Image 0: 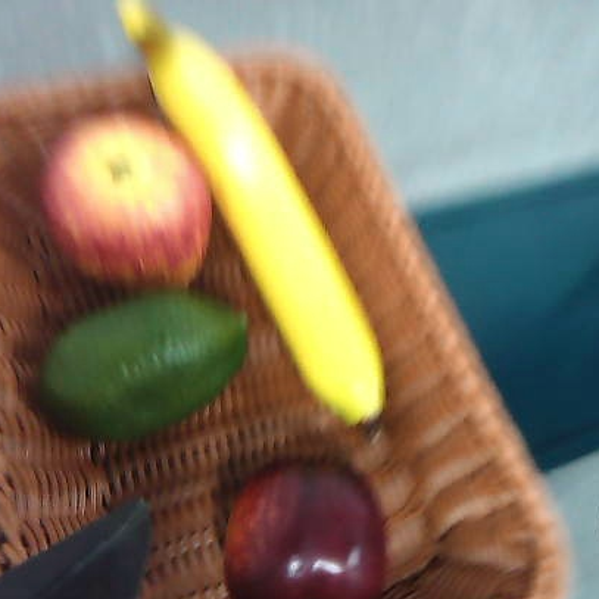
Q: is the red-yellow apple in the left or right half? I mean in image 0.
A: Left
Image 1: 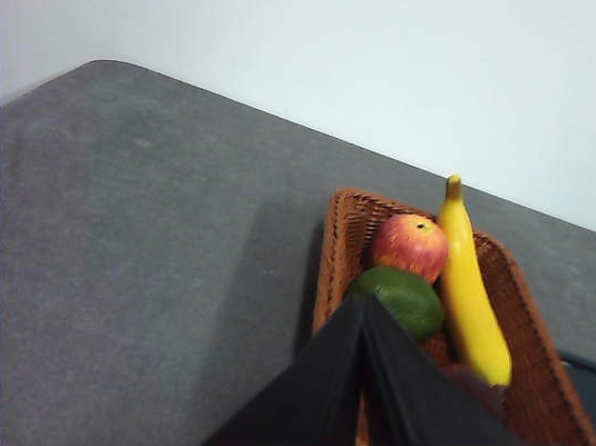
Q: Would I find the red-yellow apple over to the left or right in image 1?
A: Right
